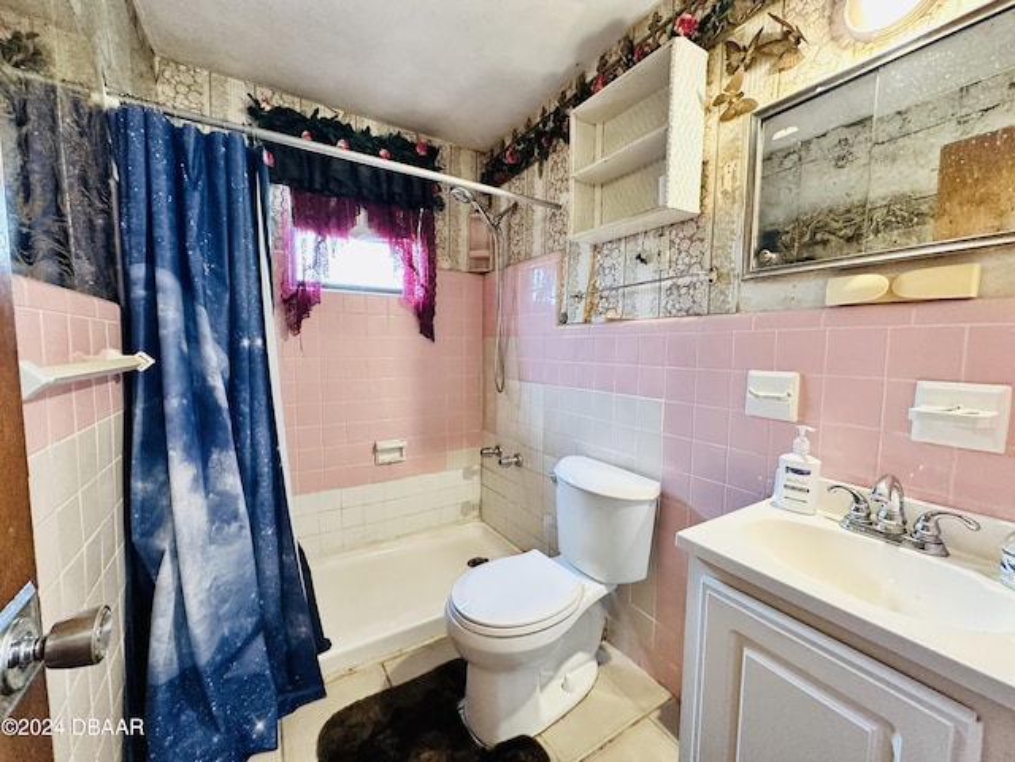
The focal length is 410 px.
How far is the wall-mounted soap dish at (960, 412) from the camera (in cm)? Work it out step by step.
Opposite edges: (908, 417), (1010, 417)
Real size ≈ 20.4 cm
Size in the image = 1010 − 908 = 102 px
Distance from the camera = focal length × real size / size in the image = 410 × 20.4 / 102 = 82.0 cm
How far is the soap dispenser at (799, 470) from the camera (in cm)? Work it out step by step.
Opposite edges: (806, 425), (794, 513)
Real size ≈ 21.6 cm
Size in the image = √((806 − 794)² + (513 − 425)²) = 89 px
Distance from the camera = focal length × real size / size in the image = 410 × 21.6 / 89 = 99.5 cm
